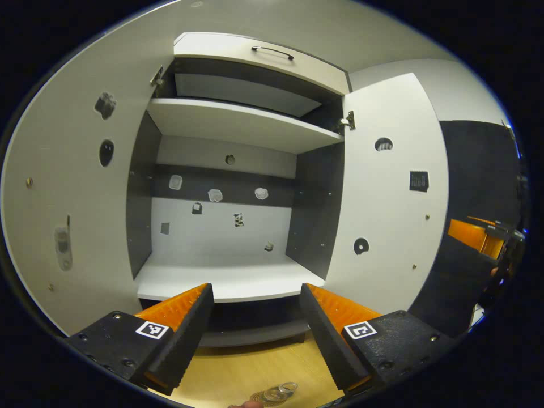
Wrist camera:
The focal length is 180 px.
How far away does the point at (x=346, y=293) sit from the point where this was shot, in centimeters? roughly 33.2cm
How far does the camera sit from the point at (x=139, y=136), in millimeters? roughly 260mm
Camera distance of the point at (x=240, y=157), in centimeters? roughly 56.6cm
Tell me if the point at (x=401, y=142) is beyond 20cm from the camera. yes
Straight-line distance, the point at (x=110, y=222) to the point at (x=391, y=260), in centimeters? roughly 45.6cm
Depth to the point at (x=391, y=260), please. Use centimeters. roughly 26.5cm
